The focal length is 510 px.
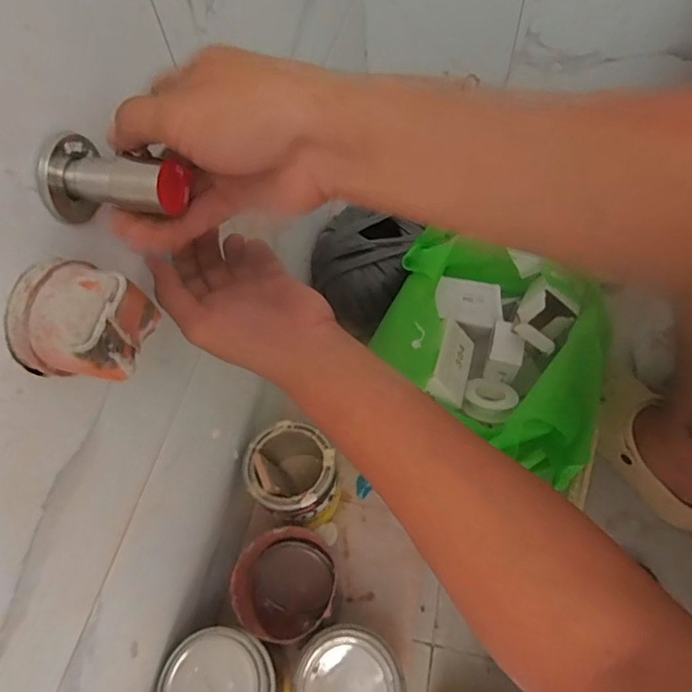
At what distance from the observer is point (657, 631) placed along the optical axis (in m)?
0.245

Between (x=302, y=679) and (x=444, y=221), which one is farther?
(x=302, y=679)

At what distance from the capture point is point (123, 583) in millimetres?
402

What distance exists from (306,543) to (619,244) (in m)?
0.465

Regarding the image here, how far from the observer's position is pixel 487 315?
2.188 ft

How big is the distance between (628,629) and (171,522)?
0.379m

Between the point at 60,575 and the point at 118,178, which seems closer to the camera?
the point at 118,178

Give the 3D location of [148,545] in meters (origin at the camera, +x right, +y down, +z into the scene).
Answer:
(-0.172, 0.173, 0.438)

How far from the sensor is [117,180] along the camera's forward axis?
0.261m

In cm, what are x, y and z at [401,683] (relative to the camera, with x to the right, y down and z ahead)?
(5.1, 31.2, 46.7)

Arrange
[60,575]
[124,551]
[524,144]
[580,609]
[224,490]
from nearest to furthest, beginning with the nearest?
[524,144]
[580,609]
[60,575]
[124,551]
[224,490]

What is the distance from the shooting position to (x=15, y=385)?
26.4 cm

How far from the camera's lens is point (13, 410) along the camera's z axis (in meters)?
0.264

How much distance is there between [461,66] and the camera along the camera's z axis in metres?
0.911

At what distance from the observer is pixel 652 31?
0.796 metres

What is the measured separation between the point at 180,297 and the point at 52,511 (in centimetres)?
15.3

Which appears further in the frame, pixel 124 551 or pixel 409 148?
pixel 124 551

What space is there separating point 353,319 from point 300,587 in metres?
0.372

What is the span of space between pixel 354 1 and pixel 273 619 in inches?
37.45

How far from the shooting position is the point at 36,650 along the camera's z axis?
1.023 ft

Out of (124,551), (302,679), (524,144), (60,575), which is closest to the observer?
(524,144)

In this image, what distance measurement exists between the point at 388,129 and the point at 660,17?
2.719 ft

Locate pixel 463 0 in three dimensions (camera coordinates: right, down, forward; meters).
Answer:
(0.192, -0.567, 0.828)
